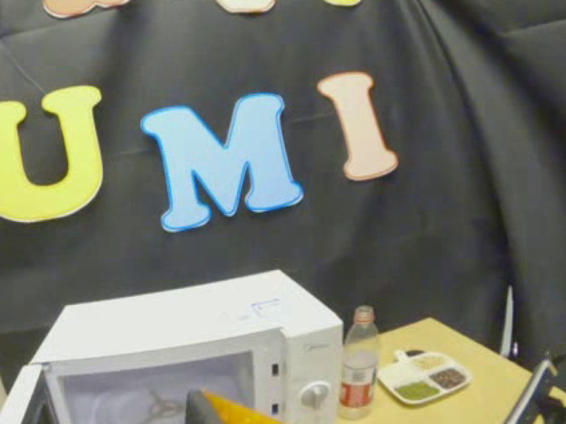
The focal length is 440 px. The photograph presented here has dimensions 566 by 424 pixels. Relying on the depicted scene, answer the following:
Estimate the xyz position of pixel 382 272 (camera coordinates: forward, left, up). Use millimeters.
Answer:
(1199, -295, -183)

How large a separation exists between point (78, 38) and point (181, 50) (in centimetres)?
26.8

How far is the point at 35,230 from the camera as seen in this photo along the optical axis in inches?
33.13

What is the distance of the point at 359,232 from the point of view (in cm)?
117.3

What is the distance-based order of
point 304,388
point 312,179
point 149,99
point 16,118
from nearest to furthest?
point 304,388 < point 16,118 < point 149,99 < point 312,179

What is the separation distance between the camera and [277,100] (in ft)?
3.572

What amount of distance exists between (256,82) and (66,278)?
738mm

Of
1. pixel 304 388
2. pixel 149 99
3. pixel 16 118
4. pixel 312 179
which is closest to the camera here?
pixel 304 388

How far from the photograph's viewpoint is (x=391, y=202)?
1209mm

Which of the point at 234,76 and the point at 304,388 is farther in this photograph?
the point at 234,76

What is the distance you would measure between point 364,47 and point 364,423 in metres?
1.086

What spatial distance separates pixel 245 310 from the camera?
65.2 cm

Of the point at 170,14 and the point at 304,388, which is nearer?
the point at 304,388

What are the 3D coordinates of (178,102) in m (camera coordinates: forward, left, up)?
(1.004, 0.243, 0.307)

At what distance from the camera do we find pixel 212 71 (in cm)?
104.0

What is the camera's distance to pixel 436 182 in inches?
49.22

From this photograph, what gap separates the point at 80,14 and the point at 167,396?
3.449 ft

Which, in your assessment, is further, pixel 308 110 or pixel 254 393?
pixel 308 110

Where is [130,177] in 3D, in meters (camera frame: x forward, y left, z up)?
(0.944, 0.352, 0.093)

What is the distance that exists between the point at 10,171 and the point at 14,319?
40.0cm

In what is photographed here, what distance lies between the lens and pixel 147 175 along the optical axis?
961mm

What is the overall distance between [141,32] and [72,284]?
743 mm

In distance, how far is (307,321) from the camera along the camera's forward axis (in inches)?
23.21
